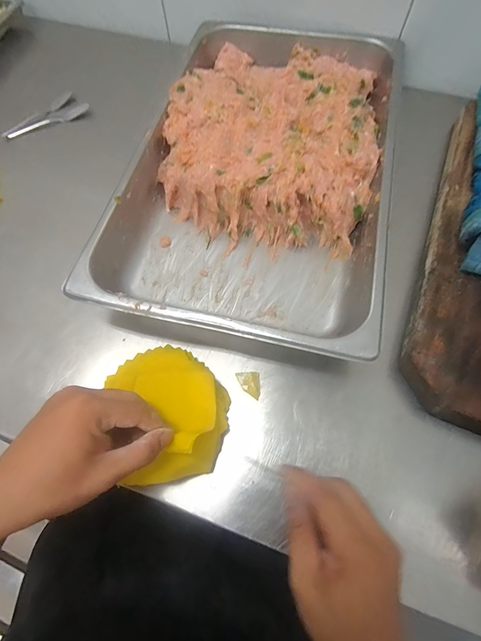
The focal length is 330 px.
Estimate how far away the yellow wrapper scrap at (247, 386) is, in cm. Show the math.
Endpoints: (254, 371), (255, 399)
Physical size ≈ 3.0 cm
Size in the image = √((255 − 254)² + (399 − 371)²) = 28 px
Depth = focal length × physical size / size in the image = 330 × 3.0 / 28 = 35.4 cm
